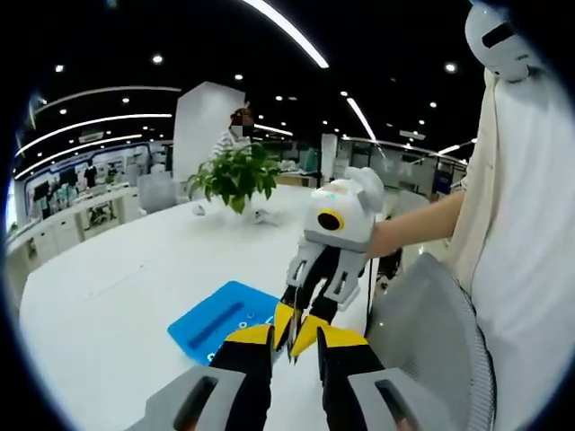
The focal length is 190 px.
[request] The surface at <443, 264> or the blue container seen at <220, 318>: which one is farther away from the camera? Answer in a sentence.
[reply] Of the surface at <443, 264> and the blue container seen at <220, 318>, the one farther from the camera is the blue container seen at <220, 318>.
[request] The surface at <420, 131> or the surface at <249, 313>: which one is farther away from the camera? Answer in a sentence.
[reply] Of the surface at <420, 131> and the surface at <249, 313>, the one farther from the camera is the surface at <420, 131>.
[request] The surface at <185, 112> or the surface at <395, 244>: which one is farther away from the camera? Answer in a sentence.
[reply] Of the surface at <185, 112> and the surface at <395, 244>, the one farther from the camera is the surface at <185, 112>.
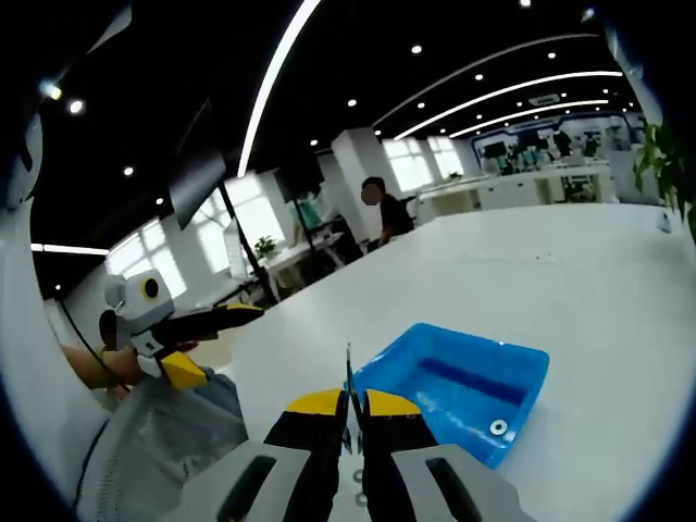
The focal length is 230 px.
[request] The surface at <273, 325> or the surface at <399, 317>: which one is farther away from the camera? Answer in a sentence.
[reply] Of the surface at <273, 325> and the surface at <399, 317>, the one farther from the camera is the surface at <273, 325>.
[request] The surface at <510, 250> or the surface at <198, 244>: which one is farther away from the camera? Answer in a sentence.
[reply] Of the surface at <510, 250> and the surface at <198, 244>, the one farther from the camera is the surface at <198, 244>.
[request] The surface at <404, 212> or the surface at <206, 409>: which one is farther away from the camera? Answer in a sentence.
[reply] Of the surface at <404, 212> and the surface at <206, 409>, the one farther from the camera is the surface at <404, 212>.
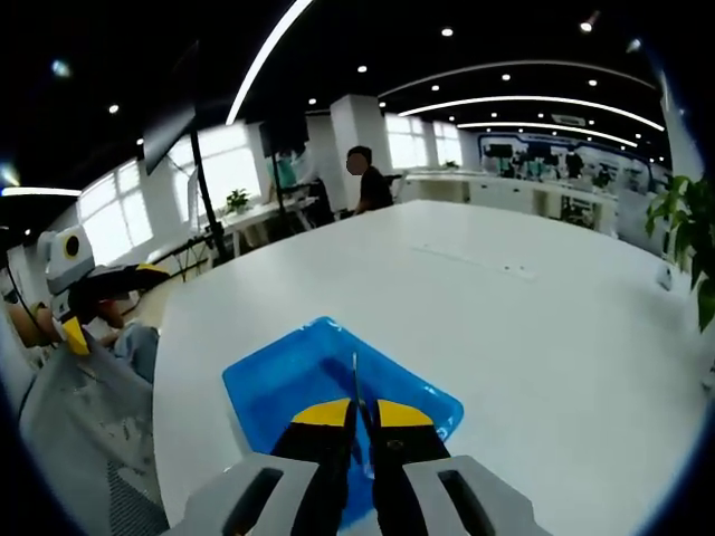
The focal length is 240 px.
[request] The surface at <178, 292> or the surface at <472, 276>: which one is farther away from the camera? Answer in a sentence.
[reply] Of the surface at <178, 292> and the surface at <472, 276>, the one farther from the camera is the surface at <178, 292>.
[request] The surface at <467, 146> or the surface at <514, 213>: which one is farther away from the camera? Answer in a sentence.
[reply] Of the surface at <467, 146> and the surface at <514, 213>, the one farther from the camera is the surface at <467, 146>.
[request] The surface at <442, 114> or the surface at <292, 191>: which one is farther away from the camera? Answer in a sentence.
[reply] Of the surface at <442, 114> and the surface at <292, 191>, the one farther from the camera is the surface at <442, 114>.
